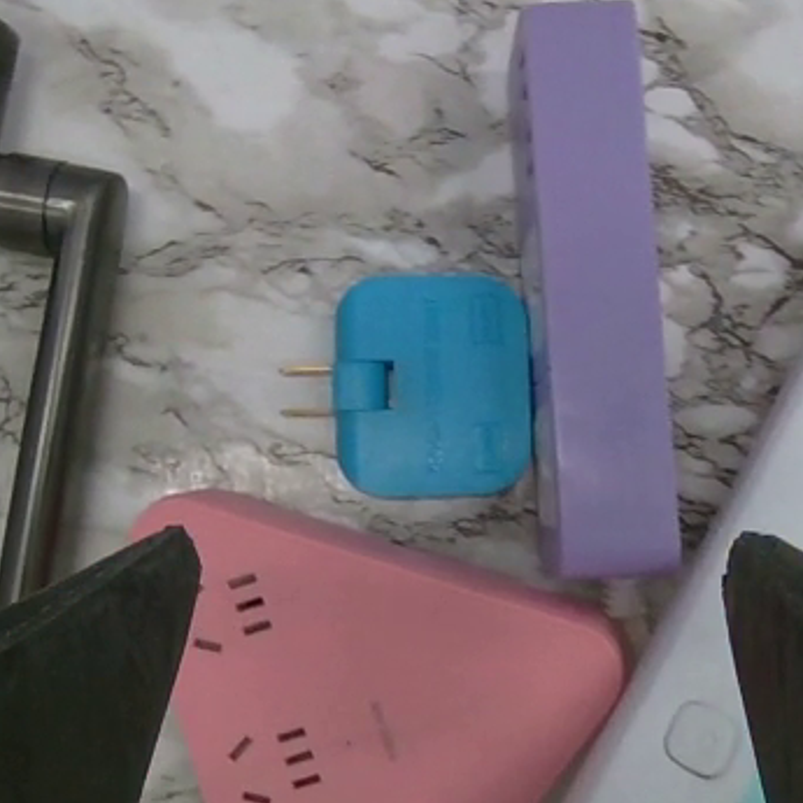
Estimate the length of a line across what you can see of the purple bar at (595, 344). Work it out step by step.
Real span ≈ 15.3 cm
Edges: (570, 4), (613, 577)
Span in the image = √((613 − 570)² + (577 − 4)²) = 575 px
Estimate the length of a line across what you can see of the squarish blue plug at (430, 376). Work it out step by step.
Real span ≈ 6.4 cm
Edges: (427, 276), (435, 497)
Span in the image = √((435 − 427)² + (497 − 276)²) = 221 px
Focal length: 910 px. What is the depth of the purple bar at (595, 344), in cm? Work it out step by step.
Depth = focal length × real span ÷ span in the image = 910 × 15.3 ÷ 575 = 24.2 cm
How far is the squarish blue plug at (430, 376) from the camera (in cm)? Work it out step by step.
Depth = focal length × real span ÷ span in the image = 910 × 6.4 ÷ 221 = 26.4 cm
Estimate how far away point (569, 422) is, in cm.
23.5
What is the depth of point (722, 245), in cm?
29.5
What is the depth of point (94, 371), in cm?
25.9
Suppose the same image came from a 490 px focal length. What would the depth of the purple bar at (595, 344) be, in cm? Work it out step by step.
Depth = focal length × real span ÷ span in the image = 490 × 15.3 ÷ 575 = 13.0 cm
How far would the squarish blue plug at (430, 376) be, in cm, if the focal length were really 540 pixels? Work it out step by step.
Depth = focal length × real span ÷ span in the image = 540 × 6.4 ÷ 221 = 15.6 cm
